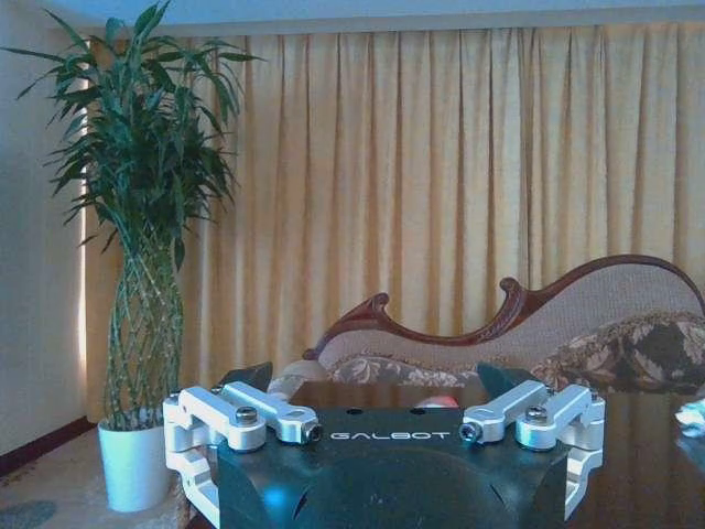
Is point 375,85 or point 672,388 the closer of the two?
point 672,388

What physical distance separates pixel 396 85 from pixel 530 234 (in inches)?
44.12

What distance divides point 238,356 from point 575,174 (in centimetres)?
214.9

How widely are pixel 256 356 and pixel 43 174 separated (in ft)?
4.882

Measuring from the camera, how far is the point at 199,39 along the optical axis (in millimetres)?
2533

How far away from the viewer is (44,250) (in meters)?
2.291

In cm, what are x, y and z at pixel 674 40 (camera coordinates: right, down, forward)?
(173.0, -124.5, 233.5)

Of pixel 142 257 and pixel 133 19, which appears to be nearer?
pixel 142 257

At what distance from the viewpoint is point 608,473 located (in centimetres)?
43.7

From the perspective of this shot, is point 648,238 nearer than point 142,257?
No

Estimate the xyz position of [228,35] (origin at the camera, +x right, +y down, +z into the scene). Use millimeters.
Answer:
(-729, -1352, 2482)

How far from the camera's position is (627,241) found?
235.0 cm

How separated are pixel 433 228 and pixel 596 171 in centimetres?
94.0

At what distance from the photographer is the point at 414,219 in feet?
7.948

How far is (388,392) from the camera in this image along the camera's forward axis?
2.328 feet

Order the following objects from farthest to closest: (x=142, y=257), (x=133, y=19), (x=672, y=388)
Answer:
(x=133, y=19) > (x=142, y=257) > (x=672, y=388)

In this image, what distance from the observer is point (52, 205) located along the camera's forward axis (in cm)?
233.2

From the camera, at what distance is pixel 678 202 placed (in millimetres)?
2325

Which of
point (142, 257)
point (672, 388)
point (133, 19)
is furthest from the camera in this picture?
point (133, 19)

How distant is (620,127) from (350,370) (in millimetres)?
2007

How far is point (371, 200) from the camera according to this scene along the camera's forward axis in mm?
2448

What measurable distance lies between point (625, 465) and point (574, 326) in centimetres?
145.5

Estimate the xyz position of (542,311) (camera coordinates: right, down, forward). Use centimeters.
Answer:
(80.4, 17.7, 185.4)
